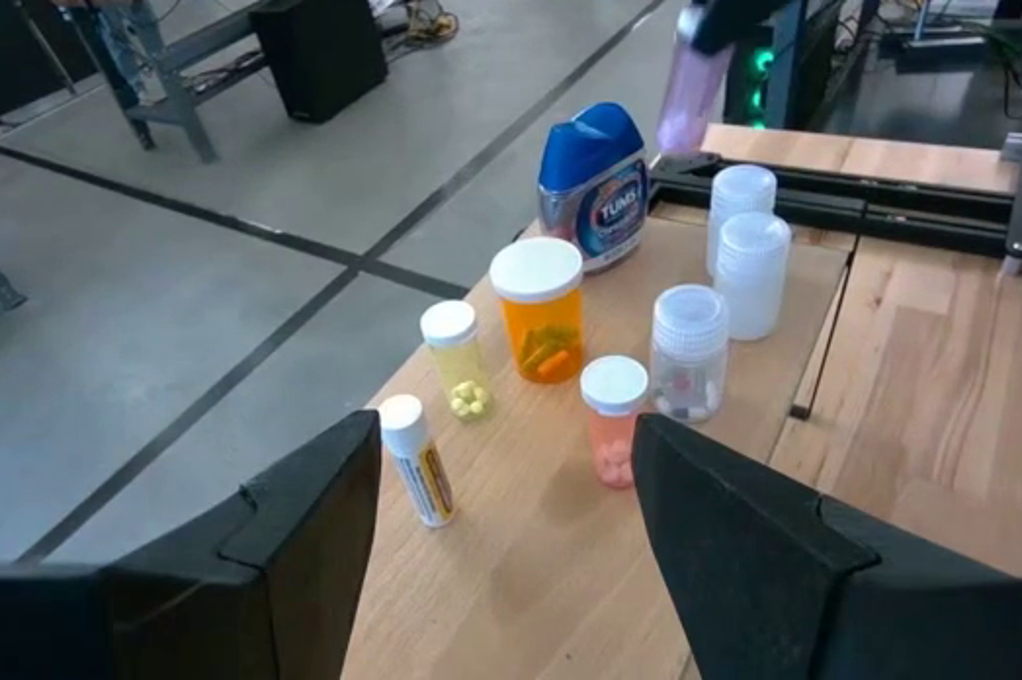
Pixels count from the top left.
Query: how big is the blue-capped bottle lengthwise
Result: 95 millimeters
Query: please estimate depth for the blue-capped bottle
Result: 355 millimeters
